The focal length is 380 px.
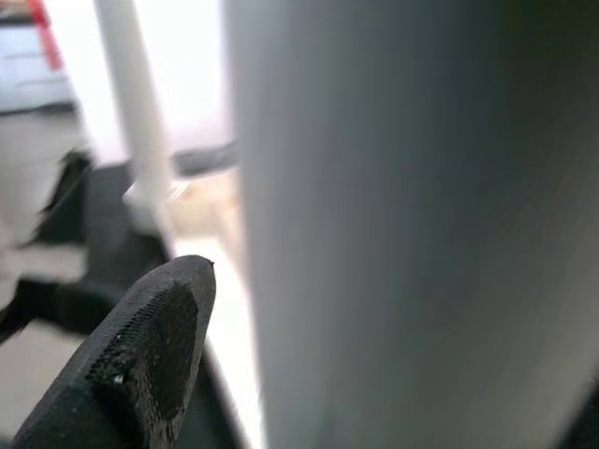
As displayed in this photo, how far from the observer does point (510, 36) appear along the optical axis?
88mm

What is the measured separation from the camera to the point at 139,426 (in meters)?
0.062

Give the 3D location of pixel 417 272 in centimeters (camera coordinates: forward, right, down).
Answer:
(7.8, 2.4, 1.0)

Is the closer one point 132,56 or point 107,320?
point 107,320

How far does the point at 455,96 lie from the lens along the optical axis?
0.072 m

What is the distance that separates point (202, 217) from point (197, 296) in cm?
28.7

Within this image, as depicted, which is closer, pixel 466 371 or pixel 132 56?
pixel 466 371

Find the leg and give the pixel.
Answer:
[403,224]

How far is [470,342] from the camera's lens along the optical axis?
0.066 m

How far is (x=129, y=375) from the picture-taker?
2.38 inches

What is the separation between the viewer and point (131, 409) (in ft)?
0.200

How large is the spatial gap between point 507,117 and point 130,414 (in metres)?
0.079

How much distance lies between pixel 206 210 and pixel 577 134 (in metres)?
0.338

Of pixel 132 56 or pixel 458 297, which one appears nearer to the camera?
pixel 458 297

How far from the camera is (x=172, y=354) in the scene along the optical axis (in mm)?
71

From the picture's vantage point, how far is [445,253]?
0.238 feet

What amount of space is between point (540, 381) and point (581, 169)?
3.1 centimetres

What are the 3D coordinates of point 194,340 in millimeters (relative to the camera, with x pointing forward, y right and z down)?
(79, -22, 25)
